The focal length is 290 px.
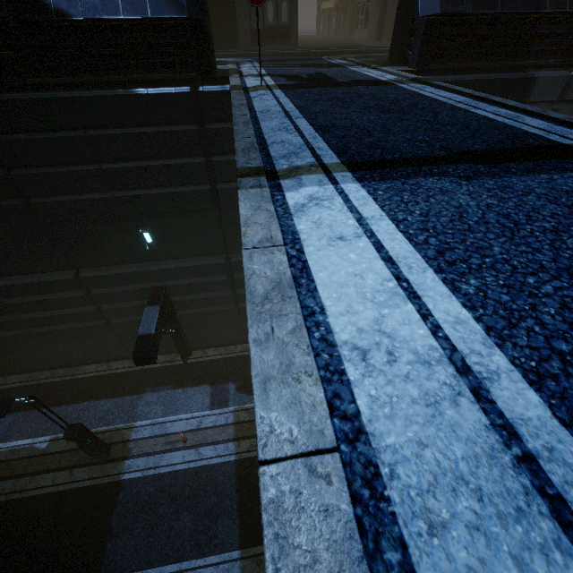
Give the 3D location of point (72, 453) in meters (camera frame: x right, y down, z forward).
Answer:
(-8.97, 7.02, 12.04)

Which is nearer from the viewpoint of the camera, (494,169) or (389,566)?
(389,566)

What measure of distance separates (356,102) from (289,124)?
77.9 inches

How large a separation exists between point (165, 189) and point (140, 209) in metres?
1.20

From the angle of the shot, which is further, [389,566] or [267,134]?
[267,134]

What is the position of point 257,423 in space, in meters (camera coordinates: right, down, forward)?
(-0.11, 0.50, 1.05)

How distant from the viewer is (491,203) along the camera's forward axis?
232 cm

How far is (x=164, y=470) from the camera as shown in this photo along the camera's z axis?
11547mm

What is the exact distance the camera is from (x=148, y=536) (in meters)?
10.1

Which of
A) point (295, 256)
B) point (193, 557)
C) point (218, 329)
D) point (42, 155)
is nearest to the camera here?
point (295, 256)

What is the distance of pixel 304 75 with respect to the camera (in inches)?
321

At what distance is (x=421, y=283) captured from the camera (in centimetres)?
163

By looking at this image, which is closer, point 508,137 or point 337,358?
point 337,358

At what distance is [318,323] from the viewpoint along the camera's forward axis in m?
1.46

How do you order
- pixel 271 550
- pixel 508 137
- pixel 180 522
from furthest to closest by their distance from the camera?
pixel 180 522 > pixel 508 137 > pixel 271 550

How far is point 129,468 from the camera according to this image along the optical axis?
11.6 meters

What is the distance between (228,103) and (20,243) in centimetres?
903

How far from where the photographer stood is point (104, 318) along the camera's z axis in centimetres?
1339

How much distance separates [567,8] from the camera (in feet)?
28.3

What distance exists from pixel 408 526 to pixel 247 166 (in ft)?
9.68

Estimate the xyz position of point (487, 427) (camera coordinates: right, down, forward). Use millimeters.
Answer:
(736, 516, 1049)

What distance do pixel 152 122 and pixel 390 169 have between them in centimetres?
826

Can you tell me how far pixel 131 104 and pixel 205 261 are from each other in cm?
577
